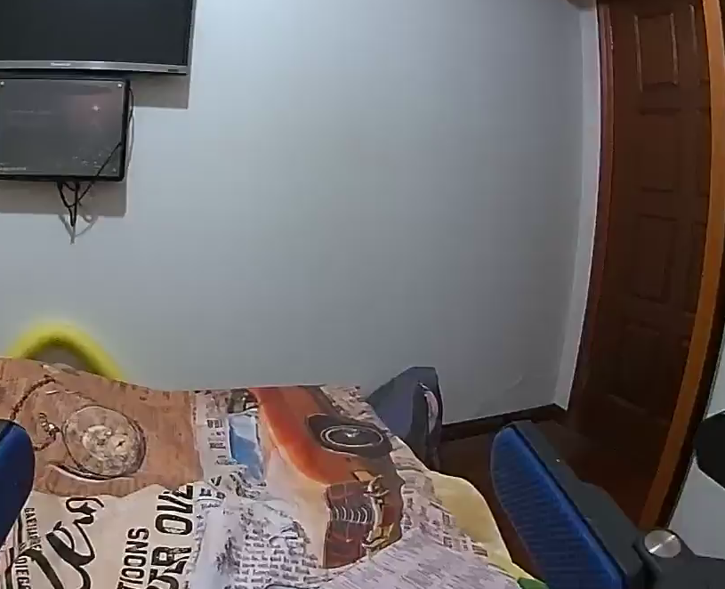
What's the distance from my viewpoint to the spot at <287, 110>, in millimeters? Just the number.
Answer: 1632
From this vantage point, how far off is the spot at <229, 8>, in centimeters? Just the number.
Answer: 148.2
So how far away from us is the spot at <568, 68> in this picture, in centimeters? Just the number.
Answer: 216.7
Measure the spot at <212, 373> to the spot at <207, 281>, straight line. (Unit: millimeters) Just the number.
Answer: 299
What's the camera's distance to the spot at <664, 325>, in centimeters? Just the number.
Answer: 192.7
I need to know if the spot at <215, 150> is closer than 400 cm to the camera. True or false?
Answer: true
